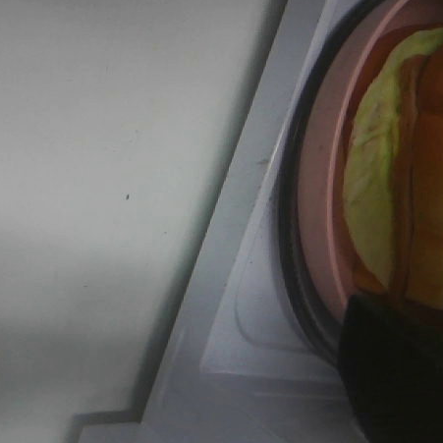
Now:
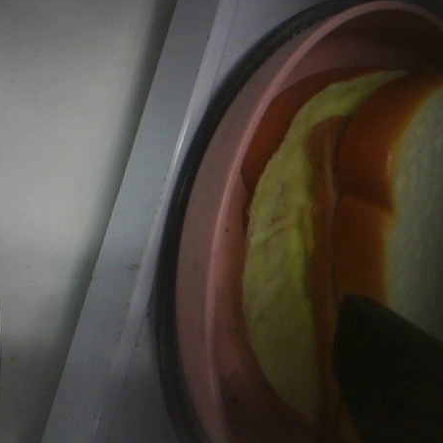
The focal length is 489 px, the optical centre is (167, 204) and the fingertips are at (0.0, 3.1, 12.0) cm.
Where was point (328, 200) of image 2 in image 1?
[411, 115]
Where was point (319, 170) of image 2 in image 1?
[406, 93]
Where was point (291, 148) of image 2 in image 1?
[386, 77]
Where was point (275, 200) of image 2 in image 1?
[372, 114]
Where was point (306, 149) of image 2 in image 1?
[397, 78]
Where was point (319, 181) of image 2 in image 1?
[405, 101]
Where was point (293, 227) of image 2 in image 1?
[383, 135]
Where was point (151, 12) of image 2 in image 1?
out of view
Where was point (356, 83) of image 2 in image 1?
[435, 33]
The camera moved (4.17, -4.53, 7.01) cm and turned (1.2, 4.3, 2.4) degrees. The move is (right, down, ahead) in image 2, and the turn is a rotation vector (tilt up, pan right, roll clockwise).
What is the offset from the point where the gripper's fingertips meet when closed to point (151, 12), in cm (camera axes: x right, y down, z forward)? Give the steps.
In image 1: out of view, so can't triangulate
Depth by eye ≈ 22.2 cm
Right of the camera = (x − centre x) × depth ÷ focal length = (151 − 167) × 22.2 ÷ 489 = -0.7 cm
Down from the camera = (y − centre y) × depth ÷ focal length = (12 − 204) × 22.2 ÷ 489 = -8.7 cm
From the fingertips = (right, down, depth) − fingertips = (-0.7, -8.7, 22.2) − (0.0, 3.1, 12.0) = (-0.7, -11.8, 10.2) cm
Between the fingers? no
